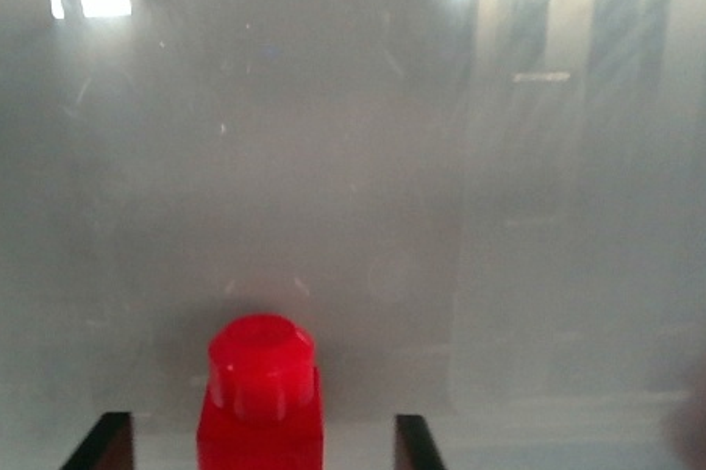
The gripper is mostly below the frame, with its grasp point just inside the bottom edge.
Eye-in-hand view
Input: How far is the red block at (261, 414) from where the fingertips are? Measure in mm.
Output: 25 millimetres
